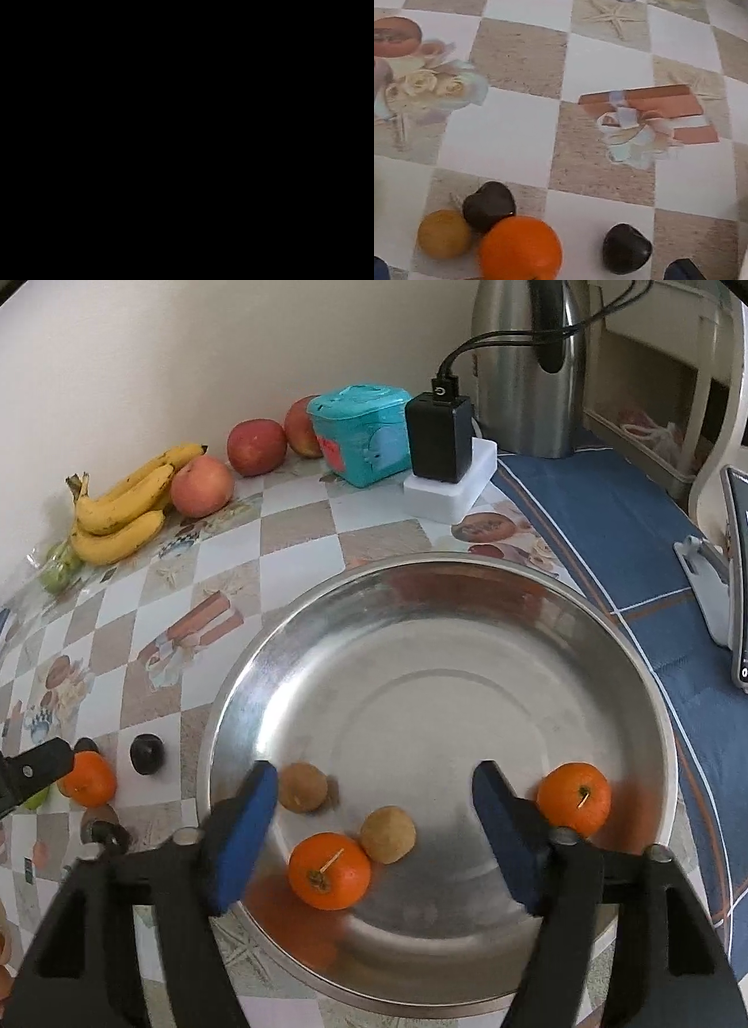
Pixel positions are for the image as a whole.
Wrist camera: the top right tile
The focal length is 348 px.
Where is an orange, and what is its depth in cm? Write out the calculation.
Location: (520, 256)
Edges: (478, 256), (562, 256)
Apparent span = 562 - 478 = 84 px
Physical span ≈ 3.8 cm
Distance from the camera = focal length × physical span / apparent span = 348 × 3.8 / 84 = 15.7 cm
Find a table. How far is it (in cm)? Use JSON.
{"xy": [517, 123], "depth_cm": 21.3}
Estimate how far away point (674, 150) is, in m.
0.215
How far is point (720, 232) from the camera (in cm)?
19.6
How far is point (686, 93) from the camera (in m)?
0.235
